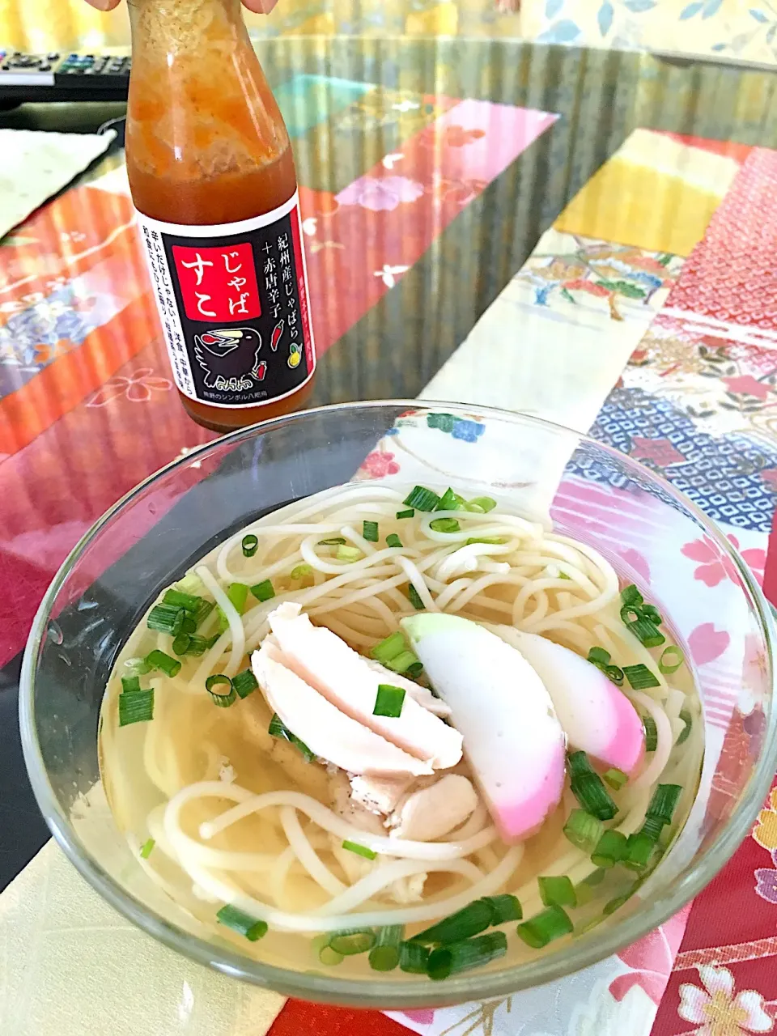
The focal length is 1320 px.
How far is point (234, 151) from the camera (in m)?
0.360
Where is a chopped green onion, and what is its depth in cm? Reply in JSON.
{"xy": [458, 924], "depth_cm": 28.3}
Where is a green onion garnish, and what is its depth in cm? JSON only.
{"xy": [466, 955], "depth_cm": 27.1}
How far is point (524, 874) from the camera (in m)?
0.302
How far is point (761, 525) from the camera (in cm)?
38.5
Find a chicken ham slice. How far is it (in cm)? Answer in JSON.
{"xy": [361, 689], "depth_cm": 31.5}
